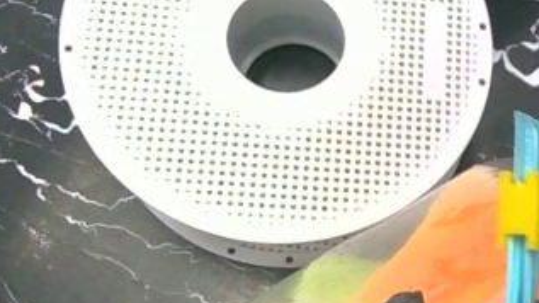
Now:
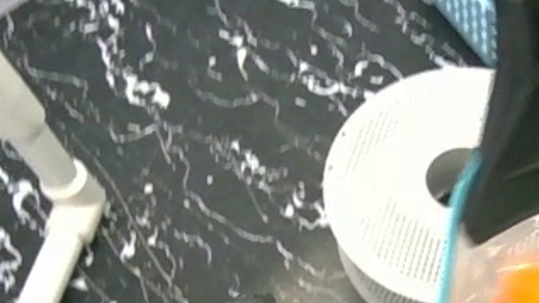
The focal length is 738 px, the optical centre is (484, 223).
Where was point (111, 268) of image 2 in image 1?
out of view
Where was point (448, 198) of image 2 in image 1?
[261, 70]
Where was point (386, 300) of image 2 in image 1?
[205, 238]
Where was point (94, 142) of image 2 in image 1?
out of view
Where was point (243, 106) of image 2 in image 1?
out of view
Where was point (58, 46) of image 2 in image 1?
out of view
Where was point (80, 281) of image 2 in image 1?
out of view
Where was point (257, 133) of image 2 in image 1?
out of view
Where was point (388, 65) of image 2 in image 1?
out of view
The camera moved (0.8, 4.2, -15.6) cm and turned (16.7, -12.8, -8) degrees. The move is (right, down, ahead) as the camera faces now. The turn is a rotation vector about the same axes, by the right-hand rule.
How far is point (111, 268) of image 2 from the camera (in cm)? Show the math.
In image 1: out of view, so can't triangulate
Depth by eye ~ 55.6 cm
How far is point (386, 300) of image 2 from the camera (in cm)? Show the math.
In image 1: (205, 238)
Lens distortion: small
Without the rotation = (205, 238) rotated by (-16.7, 12.8, 8) degrees = (360, 426)
Shift in y = 426 - 300 = 126 px
Pixels from centre = 426 - 223 = 203 px
Depth = (focal length * move down - pixels from centre * move ahead) / shift = (738 * 4.2 - 203 * (-15.6)) / 126 = (3099.6 - (-3166.8)) / 126 = 6266.4 / 126 = 49.7 cm
